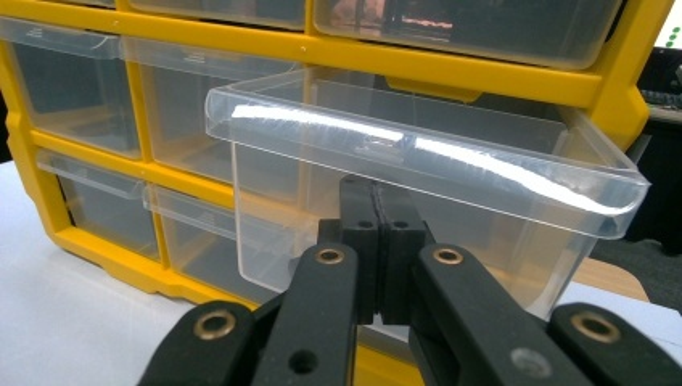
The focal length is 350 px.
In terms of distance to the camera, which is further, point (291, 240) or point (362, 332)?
point (362, 332)

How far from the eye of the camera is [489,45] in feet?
0.443

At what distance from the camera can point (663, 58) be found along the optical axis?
108.3 centimetres

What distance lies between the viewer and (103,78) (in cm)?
22.7

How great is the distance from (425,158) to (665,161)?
1.614 meters

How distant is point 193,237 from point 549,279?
227mm

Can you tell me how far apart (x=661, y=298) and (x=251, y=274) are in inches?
66.69

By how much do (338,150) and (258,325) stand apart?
0.050 meters

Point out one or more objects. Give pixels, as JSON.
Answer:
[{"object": "clear drawer", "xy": [419, 174]}]

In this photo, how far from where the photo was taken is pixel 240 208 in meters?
0.146

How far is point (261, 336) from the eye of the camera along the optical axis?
67 millimetres

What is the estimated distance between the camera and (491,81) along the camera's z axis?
0.137 metres

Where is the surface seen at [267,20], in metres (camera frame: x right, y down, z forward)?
(-0.035, -0.084, 0.170)

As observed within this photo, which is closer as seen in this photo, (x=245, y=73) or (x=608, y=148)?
(x=608, y=148)

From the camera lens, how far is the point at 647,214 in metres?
1.345

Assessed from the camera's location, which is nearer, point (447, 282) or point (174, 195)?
point (447, 282)

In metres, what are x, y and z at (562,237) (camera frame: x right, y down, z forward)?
(0.062, 0.013, 0.098)

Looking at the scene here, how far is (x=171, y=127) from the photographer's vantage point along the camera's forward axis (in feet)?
0.732
